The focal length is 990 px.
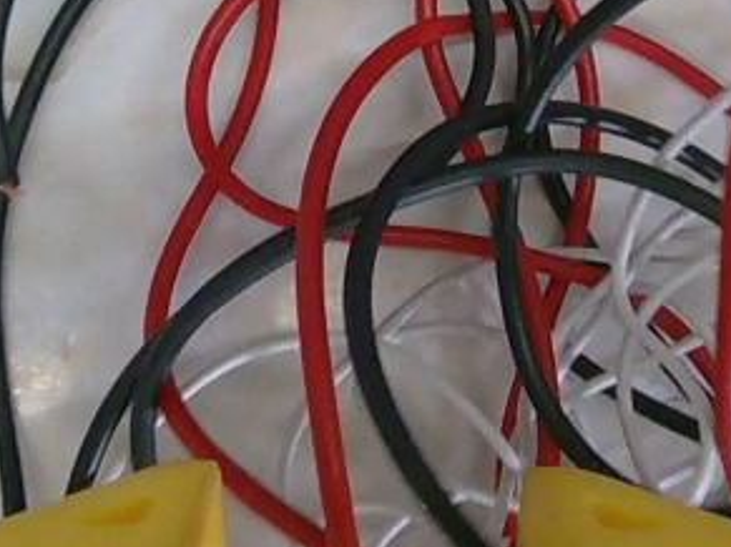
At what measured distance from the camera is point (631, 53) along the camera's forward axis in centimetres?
16.5

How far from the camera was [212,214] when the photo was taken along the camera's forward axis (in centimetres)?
14.9

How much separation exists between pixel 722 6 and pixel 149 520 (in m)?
0.136

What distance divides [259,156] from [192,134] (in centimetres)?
1.4

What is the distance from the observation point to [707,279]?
0.161 metres

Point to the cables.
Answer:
(586, 222)

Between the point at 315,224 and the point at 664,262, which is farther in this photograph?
the point at 664,262

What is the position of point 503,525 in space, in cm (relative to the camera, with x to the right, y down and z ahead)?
(2.1, 3.8, 15.6)

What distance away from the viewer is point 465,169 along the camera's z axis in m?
0.125

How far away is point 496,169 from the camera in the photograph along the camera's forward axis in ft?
0.411

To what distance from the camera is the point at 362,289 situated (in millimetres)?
120

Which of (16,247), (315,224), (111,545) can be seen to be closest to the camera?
(111,545)

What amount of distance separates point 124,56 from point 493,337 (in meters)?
0.072

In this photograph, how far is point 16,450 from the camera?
140mm

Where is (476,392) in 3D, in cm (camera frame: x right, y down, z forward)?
(1.7, 1.8, 15.7)

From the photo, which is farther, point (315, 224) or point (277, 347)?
point (277, 347)

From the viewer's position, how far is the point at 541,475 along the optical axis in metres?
0.093

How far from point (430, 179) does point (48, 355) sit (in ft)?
0.201
